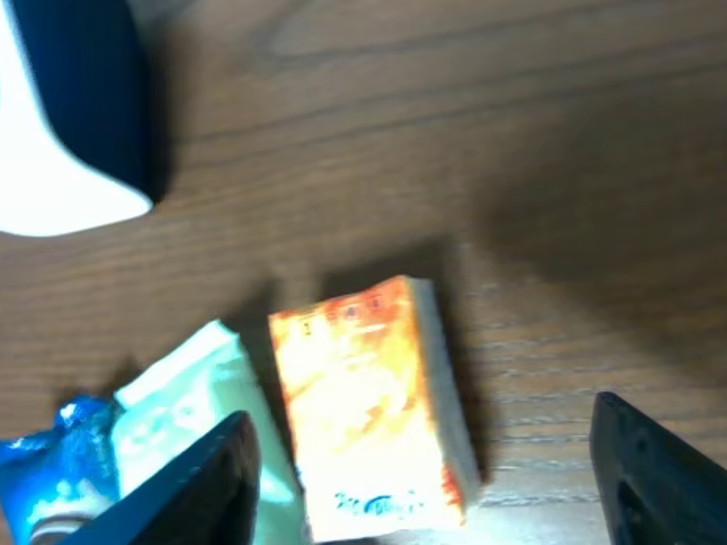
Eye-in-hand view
What's the approach distance from the fingertips to the orange box at pixel (x=368, y=404)? -> Around 4.7 cm.
How far into the scene is the scanner at pixel (x=22, y=108), counting from the camera? -> Around 17.2 cm.
Which direction and how far sideways to align the fingertips with the orange box at pixel (x=368, y=404)? -> 1.2 cm left.
left/right distance from the fingertips to the scanner at pixel (x=22, y=108) -> 13.3 cm left.
How big a vertical shift, in the gripper frame, aims the gripper at the scanner at pixel (x=22, y=108)? -> 4.7 cm up.
